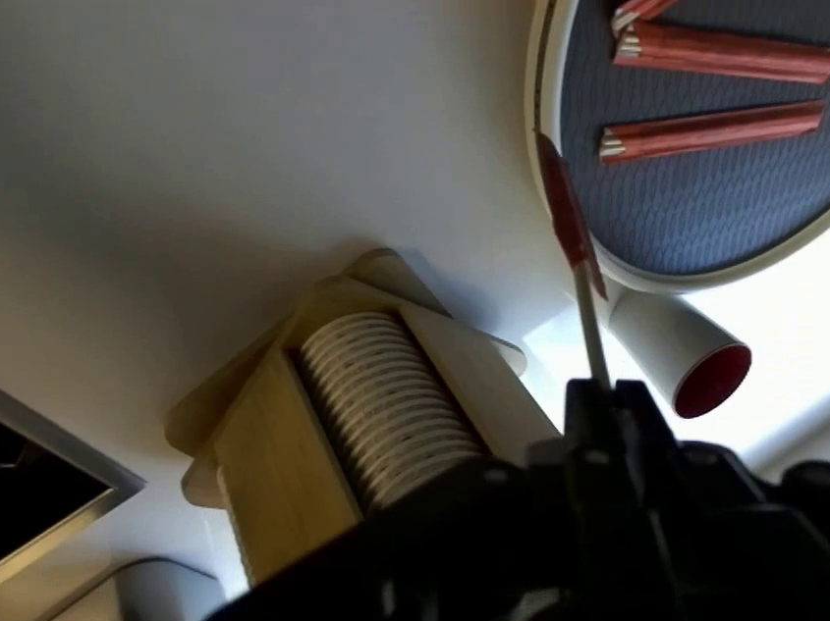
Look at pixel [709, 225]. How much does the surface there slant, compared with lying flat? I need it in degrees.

1

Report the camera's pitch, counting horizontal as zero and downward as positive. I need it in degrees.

46

